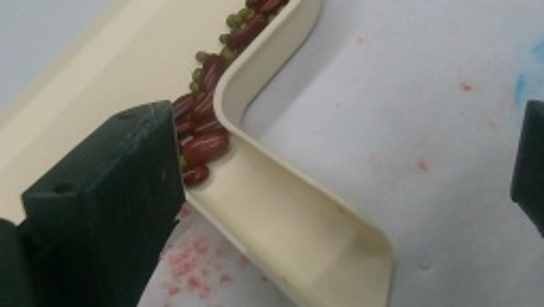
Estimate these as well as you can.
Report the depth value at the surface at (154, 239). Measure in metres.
0.095 m
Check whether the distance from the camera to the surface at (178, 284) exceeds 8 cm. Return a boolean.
True
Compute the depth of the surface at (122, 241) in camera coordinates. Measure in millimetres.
82 mm
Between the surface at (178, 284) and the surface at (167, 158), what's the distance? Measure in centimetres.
5.9 cm
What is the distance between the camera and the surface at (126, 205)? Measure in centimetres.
8.4 cm
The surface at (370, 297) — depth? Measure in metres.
0.121 m
